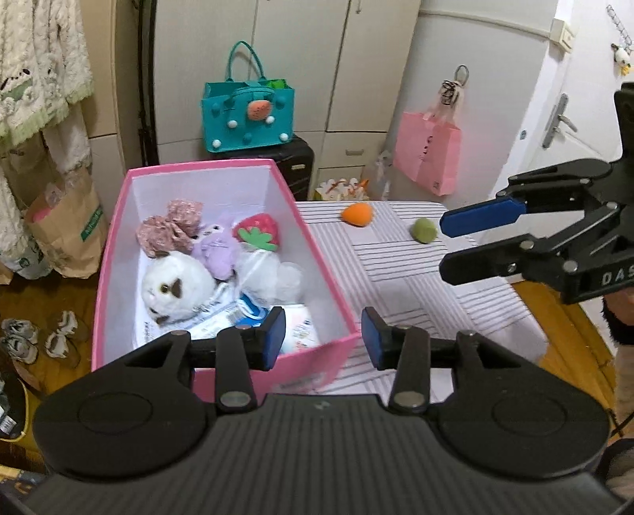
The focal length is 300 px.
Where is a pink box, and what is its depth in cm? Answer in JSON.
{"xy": [243, 188], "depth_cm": 40.7}
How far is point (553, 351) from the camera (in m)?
1.102
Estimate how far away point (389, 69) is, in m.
1.111
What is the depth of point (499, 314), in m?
0.400
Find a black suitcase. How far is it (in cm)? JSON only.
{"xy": [293, 158], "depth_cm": 98.2}
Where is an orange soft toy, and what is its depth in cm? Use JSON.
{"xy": [357, 213], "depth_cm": 48.8}
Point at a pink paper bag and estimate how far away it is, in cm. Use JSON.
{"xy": [428, 140], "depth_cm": 103.9}
